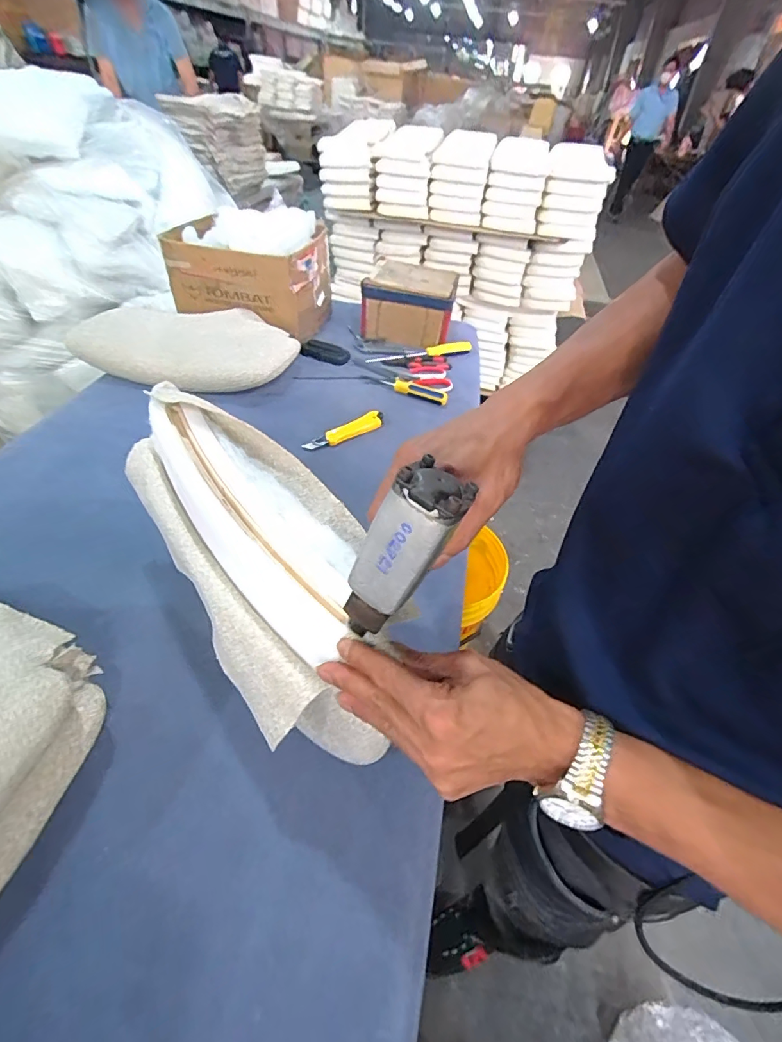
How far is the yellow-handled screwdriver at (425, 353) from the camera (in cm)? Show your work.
Edges: (366, 362), (472, 345)
Actual span across the line of sight: about 25.6 cm
Span in the image = sqrt((472 - 366)^2 + (362 - 345)^2) = 107 px
Focal length: about 450 px
Distance from the camera = focal length * actual span / span in the image = 450 * 25.6 / 107 = 107.7 cm
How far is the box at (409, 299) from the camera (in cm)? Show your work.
Edges: (361, 300), (455, 300)
Actual span across the line of sight: about 23.2 cm
Span in the image = 455 - 361 = 94 px
Distance from the camera = focal length * actual span / span in the image = 450 * 23.2 / 94 = 111.1 cm
